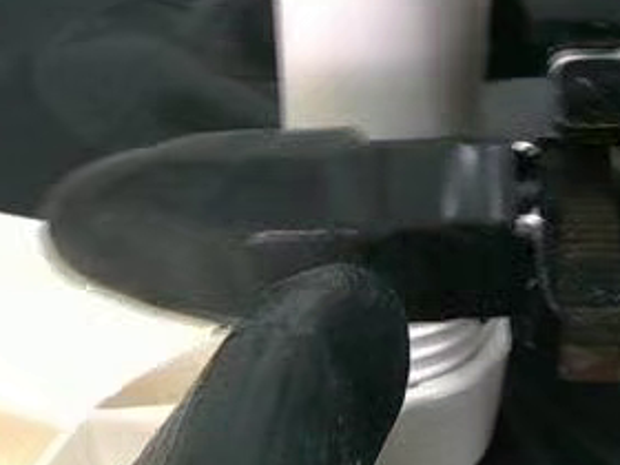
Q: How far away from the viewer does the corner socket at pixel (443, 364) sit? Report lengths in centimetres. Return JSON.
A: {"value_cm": 17.6}
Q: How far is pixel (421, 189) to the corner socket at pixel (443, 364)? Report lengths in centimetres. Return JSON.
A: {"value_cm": 6.6}
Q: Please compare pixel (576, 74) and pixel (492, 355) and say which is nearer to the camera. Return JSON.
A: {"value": "pixel (576, 74)"}
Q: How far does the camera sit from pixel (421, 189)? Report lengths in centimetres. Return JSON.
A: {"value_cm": 11.9}
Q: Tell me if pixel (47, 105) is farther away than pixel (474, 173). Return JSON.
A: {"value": true}
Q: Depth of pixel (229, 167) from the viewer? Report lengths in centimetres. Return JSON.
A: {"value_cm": 12.9}
